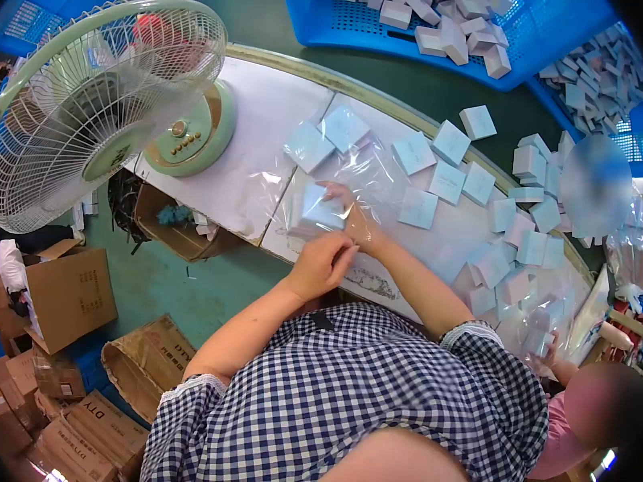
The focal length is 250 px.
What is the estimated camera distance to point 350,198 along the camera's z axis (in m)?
0.42

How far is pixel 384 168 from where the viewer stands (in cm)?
48.3

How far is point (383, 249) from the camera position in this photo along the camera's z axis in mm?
398

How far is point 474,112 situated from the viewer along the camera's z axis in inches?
17.21

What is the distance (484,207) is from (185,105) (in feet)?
2.40

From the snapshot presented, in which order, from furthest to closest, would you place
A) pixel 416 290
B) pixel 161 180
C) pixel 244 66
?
pixel 161 180 > pixel 244 66 > pixel 416 290

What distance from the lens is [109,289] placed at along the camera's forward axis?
1349 mm

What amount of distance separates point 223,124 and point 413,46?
1.623 feet

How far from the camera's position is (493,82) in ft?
1.41

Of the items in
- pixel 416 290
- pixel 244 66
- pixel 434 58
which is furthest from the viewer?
pixel 244 66

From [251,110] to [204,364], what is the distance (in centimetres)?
52.5

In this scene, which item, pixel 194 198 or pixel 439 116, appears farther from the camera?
pixel 194 198

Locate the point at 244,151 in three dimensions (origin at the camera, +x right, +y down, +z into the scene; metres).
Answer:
(-0.171, -0.201, 0.512)

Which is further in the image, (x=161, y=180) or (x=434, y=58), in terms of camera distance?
(x=161, y=180)

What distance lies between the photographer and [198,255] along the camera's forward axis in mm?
720

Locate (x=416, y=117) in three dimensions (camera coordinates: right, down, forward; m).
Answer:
(0.216, -0.273, 0.472)

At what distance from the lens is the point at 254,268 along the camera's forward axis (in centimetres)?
135.2

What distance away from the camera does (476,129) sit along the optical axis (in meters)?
0.45

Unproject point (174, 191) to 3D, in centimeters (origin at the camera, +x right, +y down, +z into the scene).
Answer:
(-37.2, -12.4, 54.0)

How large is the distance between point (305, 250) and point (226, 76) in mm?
487

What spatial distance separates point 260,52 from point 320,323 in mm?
640

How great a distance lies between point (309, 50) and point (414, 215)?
46.2 centimetres

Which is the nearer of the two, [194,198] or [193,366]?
[193,366]
